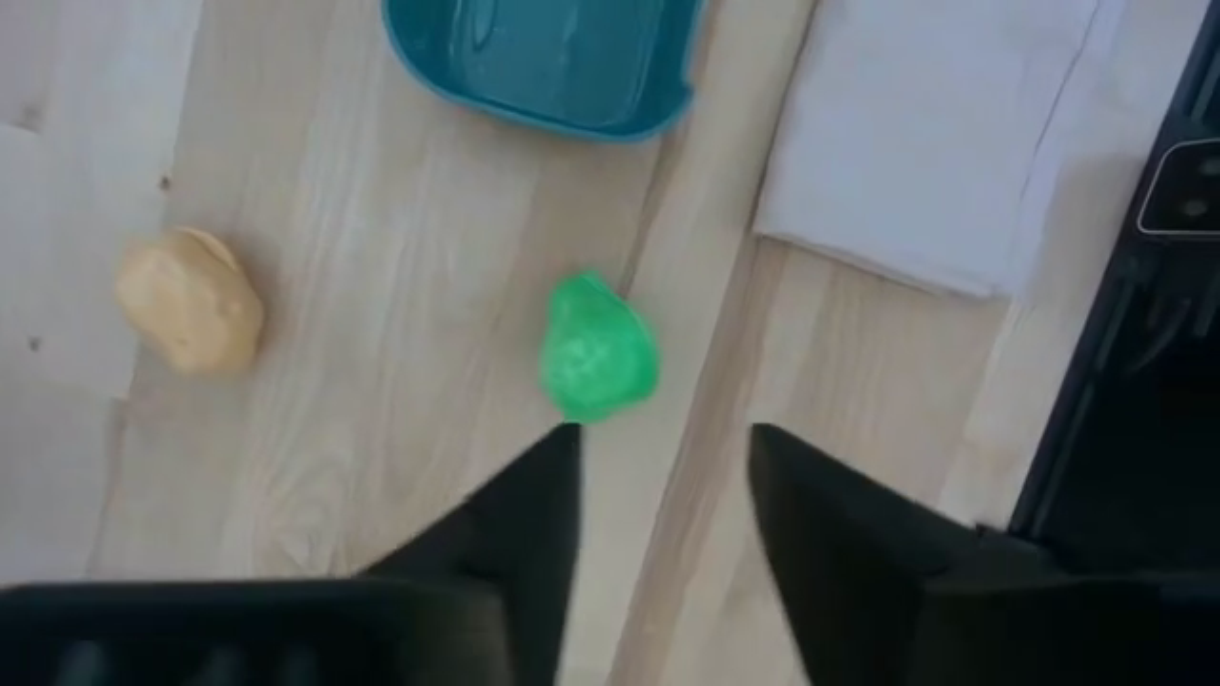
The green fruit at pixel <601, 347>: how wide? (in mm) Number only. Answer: 45
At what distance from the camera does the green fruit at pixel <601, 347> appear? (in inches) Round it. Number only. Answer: 9
